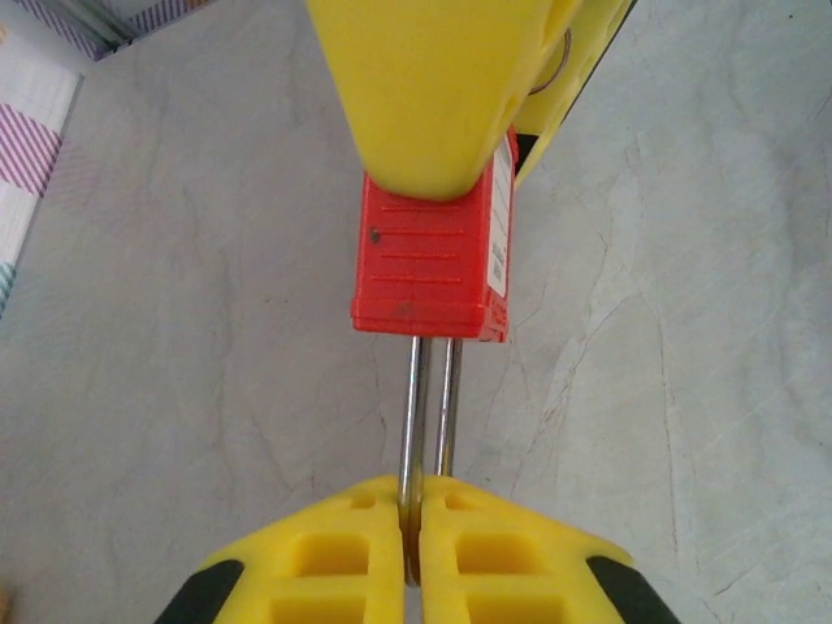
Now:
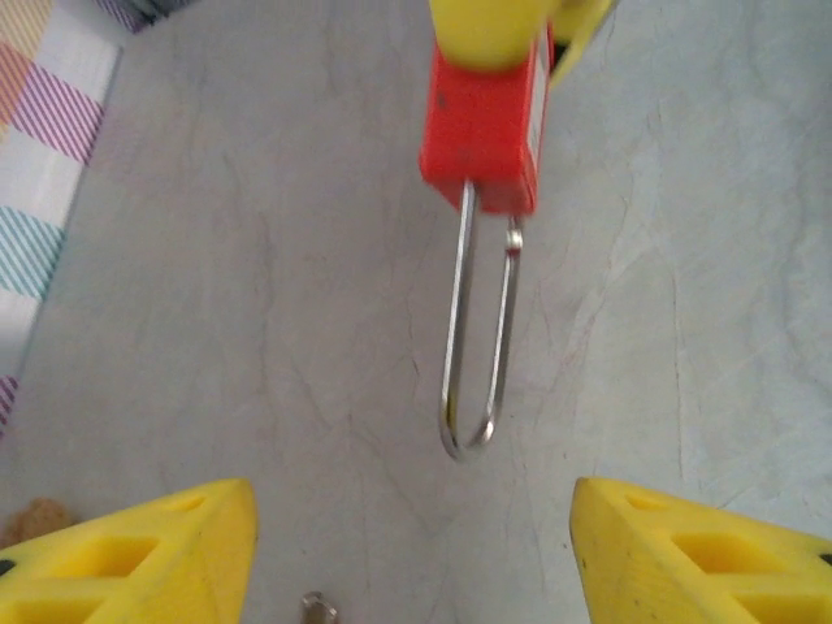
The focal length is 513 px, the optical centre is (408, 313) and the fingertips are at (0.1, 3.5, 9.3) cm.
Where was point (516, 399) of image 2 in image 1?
[492, 460]
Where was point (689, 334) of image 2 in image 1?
[679, 389]
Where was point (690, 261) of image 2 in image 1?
[677, 307]
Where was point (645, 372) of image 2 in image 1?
[632, 431]
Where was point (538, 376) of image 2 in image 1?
[516, 434]
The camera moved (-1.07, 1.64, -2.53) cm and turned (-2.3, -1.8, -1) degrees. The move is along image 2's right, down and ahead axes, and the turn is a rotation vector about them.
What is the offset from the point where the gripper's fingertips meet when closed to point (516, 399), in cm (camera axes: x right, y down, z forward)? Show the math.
Same point in image 1: (492, 460)
Lens distortion: small
With the camera's turn undone = (492, 460) rotated by (2.3, 1.8, 1) degrees = (505, 440)
Disparity in y = 440 - 399 = 41 px
Pixels from centre = 440 - 313 = 127 px
Depth = (focal length * move down - pixels from centre * move ahead) / disparity = (513 * 1.64 - 127 * (-2.53)) / 41 = (841.32 - (-321.31)) / 41 = 1162.63 / 41 = 28.4 cm
Right of the camera = (x - centre x) * depth / focal length = (516 - 408) * 28.4 / 513 = 6.0 cm
Down from the camera = (y - centre y) * depth / focal length = (399 - 313) * 28.4 / 513 = 4.8 cm
Offset = (right, down, depth) - fingertips = (6.0, 4.8, 28.4) - (0.1, 3.5, 9.3) = (5.9, 1.3, 19.1) cm
Between the fingers? no
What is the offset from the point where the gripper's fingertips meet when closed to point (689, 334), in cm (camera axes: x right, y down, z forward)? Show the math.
Same point in image 1: (679, 389)
Lens distortion: small
With the camera's turn undone = (679, 389) rotated by (2.3, 1.8, 1) degrees = (697, 374)
Disparity in y = 374 - 334 = 40 px
Pixels from centre = 374 - 313 = 61 px
Depth = (focal length * move down - pixels from centre * move ahead) / disparity = (513 * 1.64 - 61 * (-2.53)) / 40 = (841.32 - (-154.33)) / 40 = 995.65 / 40 = 24.9 cm
Right of the camera ≈ 13.8 cm
Down from the camera ≈ 1.0 cm
Offset = (right, down, depth) - fingertips = (13.8, 1.0, 24.9) - (0.1, 3.5, 9.3) = (13.7, -2.5, 15.6) cm
Between the fingers? no
